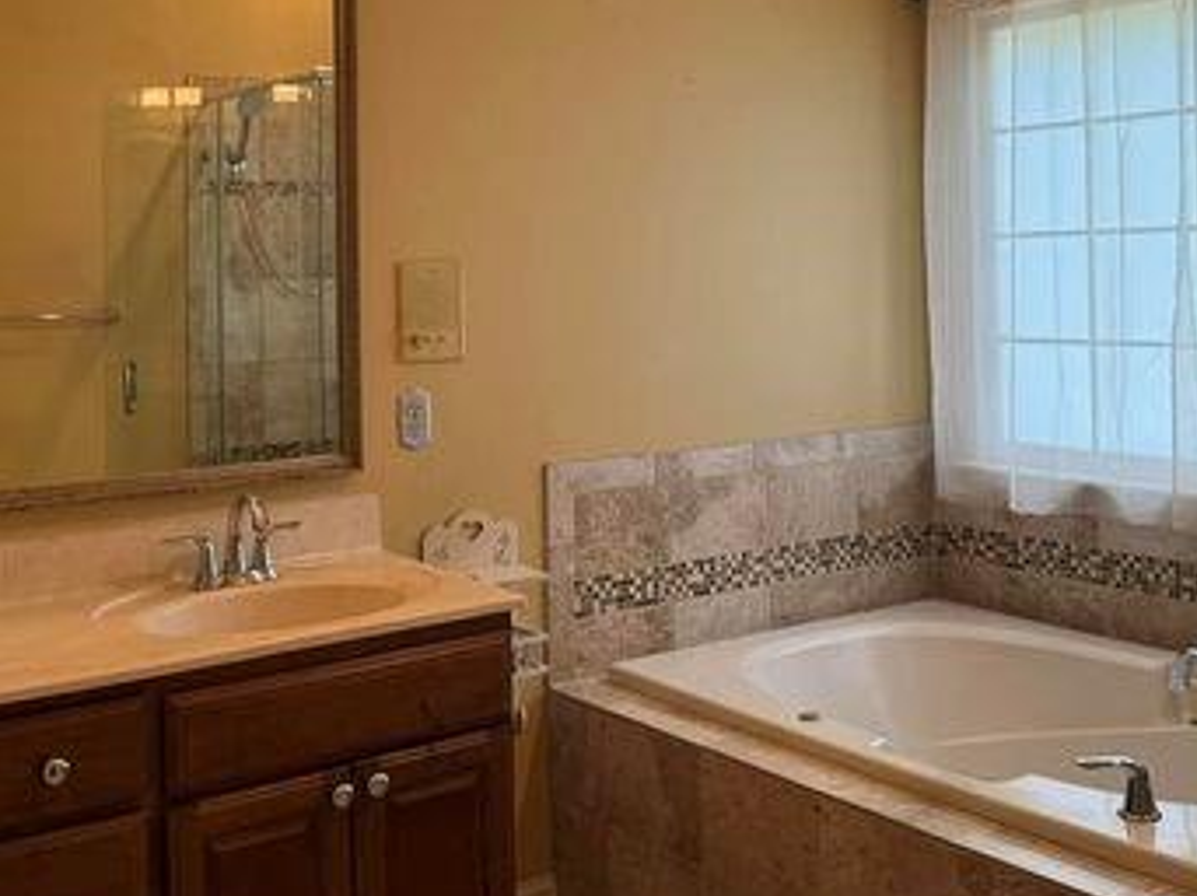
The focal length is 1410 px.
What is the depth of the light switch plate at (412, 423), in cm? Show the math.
Edges: (415, 386), (415, 453)
Real size ≈ 13.7 cm
Size in pixels = 453 - 386 = 67 px
Distance from the camera = focal length · real size / size in pixels = 1410 · 13.7 / 67 = 288.3 cm
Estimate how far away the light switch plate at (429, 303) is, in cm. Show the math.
Edges: (429, 256), (431, 363)
Real size ≈ 22.1 cm
Size in pixels = √((431 - 429)² + (363 - 256)²) = 107 px
Distance from the camera = focal length · real size / size in pixels = 1410 · 22.1 / 107 = 291.2 cm
